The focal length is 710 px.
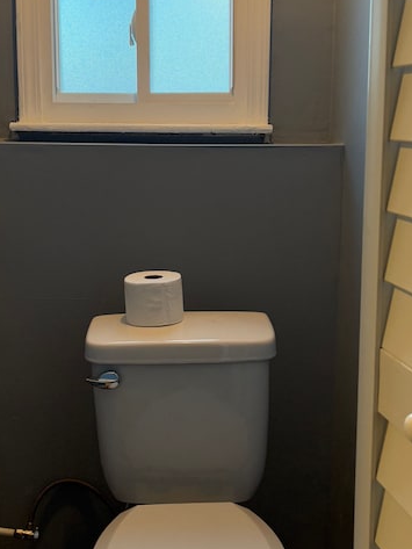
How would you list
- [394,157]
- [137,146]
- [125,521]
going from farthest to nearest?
[137,146] > [125,521] > [394,157]

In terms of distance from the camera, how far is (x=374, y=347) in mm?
862

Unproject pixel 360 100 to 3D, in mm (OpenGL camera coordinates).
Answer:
(340, 385, -1558)

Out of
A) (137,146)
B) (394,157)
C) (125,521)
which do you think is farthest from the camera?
(137,146)

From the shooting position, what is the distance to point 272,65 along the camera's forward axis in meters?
1.78

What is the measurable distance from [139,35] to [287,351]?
2.91ft

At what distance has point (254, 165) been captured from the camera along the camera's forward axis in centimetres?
173

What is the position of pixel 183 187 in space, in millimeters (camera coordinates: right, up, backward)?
(-55, 215, -1729)

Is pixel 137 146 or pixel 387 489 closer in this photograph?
pixel 387 489

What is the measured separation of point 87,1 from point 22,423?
109 centimetres

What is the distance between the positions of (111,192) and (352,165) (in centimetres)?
58

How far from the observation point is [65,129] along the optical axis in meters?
1.74

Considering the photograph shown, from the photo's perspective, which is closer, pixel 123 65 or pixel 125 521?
pixel 125 521

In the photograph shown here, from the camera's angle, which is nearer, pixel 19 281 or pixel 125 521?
pixel 125 521

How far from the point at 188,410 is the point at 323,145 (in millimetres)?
710

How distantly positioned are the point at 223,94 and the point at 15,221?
0.62m

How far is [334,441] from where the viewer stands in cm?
185

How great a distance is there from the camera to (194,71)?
181 cm

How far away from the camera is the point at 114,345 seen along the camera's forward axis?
1.49 meters

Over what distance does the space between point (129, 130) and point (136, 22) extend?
0.28m

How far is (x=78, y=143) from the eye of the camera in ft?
5.72

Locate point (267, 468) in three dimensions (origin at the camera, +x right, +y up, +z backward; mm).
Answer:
(157, -499, -1887)

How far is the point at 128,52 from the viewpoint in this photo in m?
1.79
